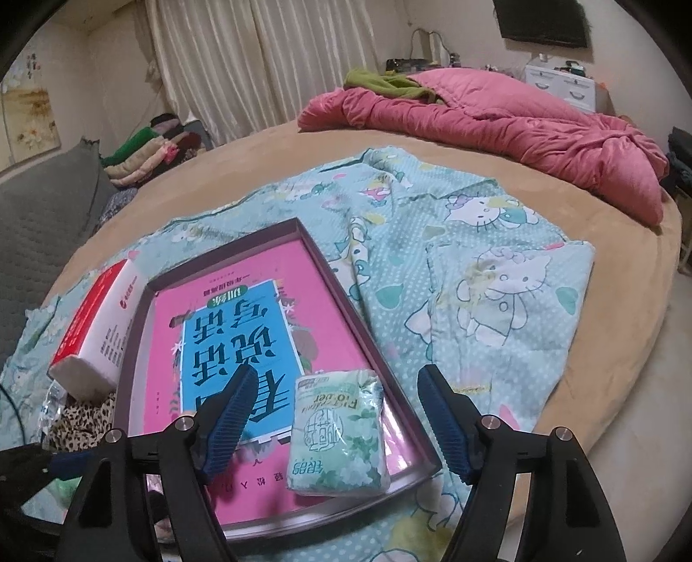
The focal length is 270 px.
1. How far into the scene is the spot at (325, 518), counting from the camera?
Seen from the camera, the spot at (325, 518) lies at a depth of 108 mm.
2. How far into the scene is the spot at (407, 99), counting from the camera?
Seen from the camera, the spot at (407, 99) lies at a depth of 714 mm.
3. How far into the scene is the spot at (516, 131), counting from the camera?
Seen from the camera, the spot at (516, 131) lies at a depth of 412 mm.
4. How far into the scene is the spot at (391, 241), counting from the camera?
Seen from the camera, the spot at (391, 241) lies at a depth of 288 mm.
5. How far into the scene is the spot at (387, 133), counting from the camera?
Seen from the camera, the spot at (387, 133) lies at a depth of 722 mm.
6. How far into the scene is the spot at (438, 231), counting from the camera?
Seen from the camera, the spot at (438, 231) lies at a depth of 288 mm.
